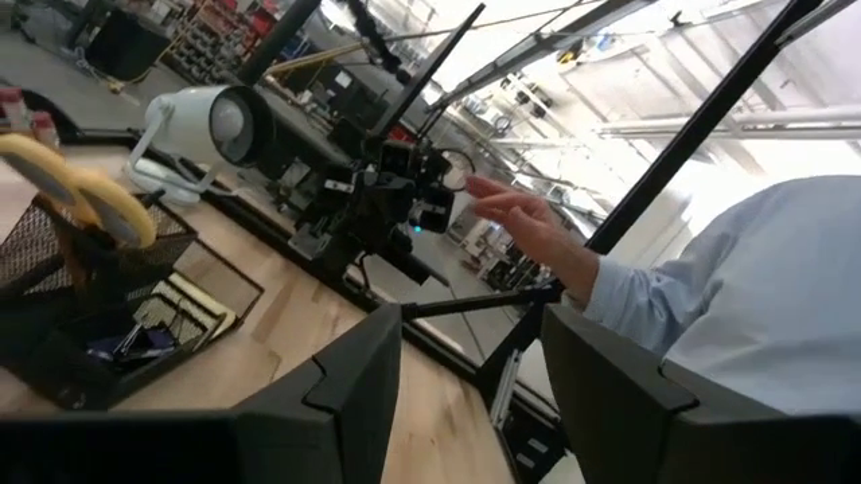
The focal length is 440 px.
<question>how much sideways and how much vertical for the gripper to target the scissors at 78,188
Use millimetres.</question>
<answer>Move 191 millimetres left and 8 millimetres up.</answer>
<question>Forward gap along the gripper's pointing direction between gripper tips and the scissors at 78,188, in millimetres?</question>
<answer>Roughly 118 millimetres ahead of the tips.</answer>
